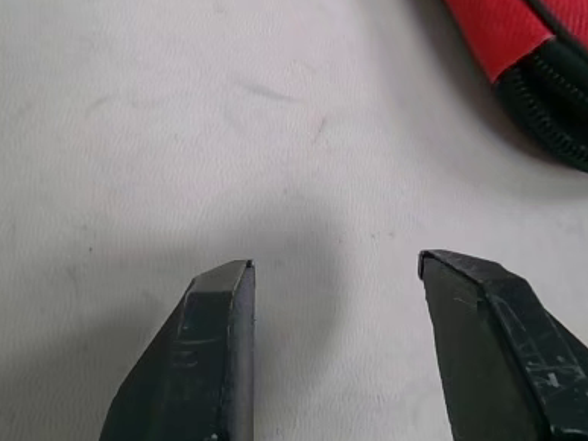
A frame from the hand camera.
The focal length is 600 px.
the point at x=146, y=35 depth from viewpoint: 13 cm
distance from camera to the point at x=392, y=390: 12 cm
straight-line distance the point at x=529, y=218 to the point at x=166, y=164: 9 cm
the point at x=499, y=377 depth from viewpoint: 7 cm
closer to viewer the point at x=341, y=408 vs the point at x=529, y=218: the point at x=341, y=408
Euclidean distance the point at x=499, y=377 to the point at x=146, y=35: 10 cm
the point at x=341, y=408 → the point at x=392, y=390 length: 1 cm
